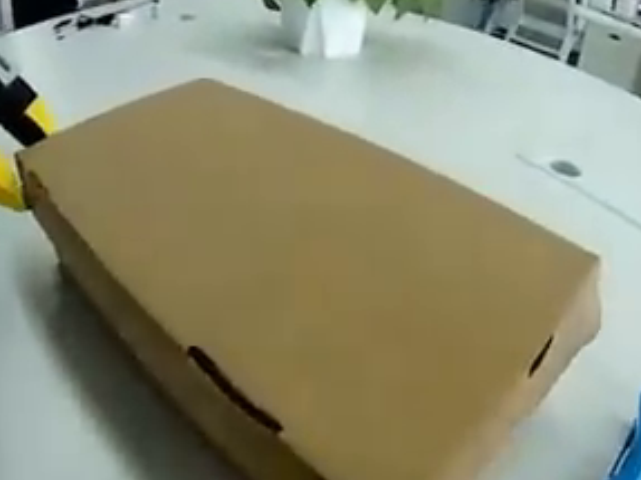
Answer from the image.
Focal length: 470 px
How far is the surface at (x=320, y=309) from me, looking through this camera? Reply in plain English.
The estimated depth of the surface at (x=320, y=309) from the camera is 14.8 cm.

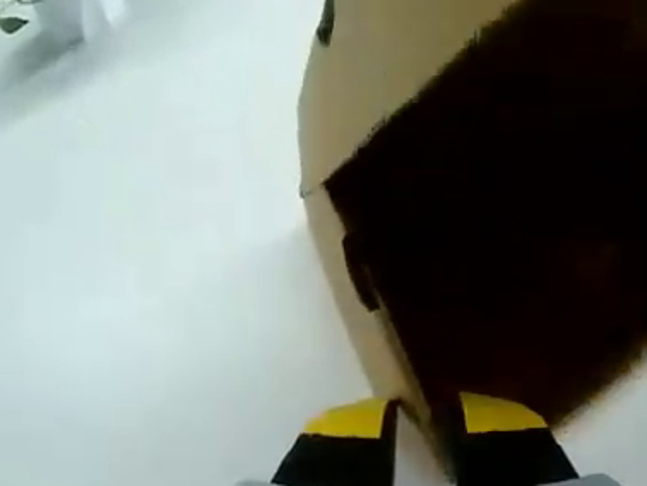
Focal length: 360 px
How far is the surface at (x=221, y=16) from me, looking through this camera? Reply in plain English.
The estimated depth of the surface at (x=221, y=16) from the camera is 35.8 cm.

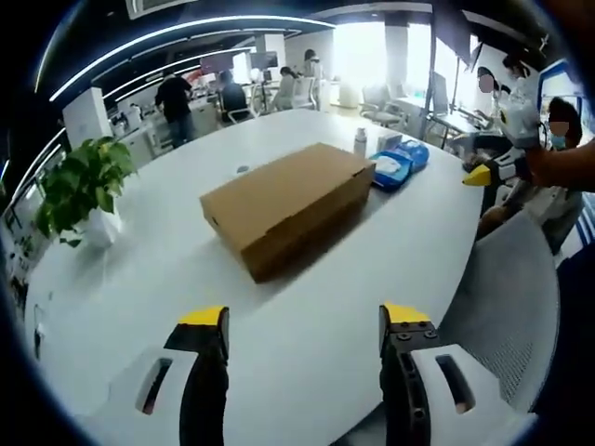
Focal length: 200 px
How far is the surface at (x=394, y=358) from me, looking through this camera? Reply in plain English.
The estimated depth of the surface at (x=394, y=358) from the camera is 6.1 cm.

